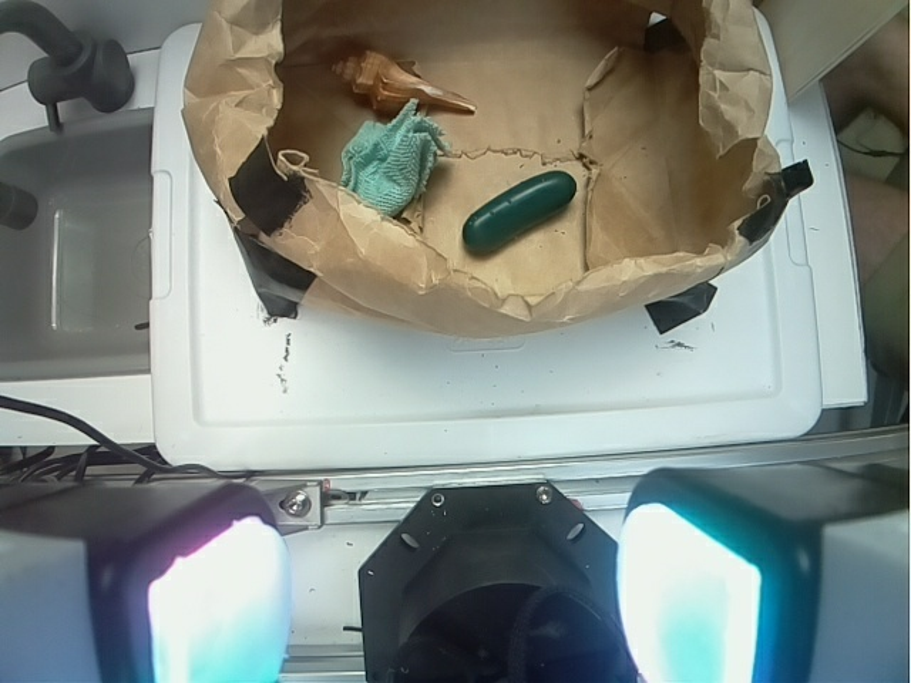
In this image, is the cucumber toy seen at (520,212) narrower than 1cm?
no
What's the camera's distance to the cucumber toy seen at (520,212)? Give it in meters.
0.269m
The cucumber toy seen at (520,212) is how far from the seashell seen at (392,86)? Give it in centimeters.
10.4cm
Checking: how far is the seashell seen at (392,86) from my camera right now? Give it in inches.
10.5in
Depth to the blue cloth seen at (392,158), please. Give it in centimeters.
26.2cm
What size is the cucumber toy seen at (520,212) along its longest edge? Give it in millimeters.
73mm
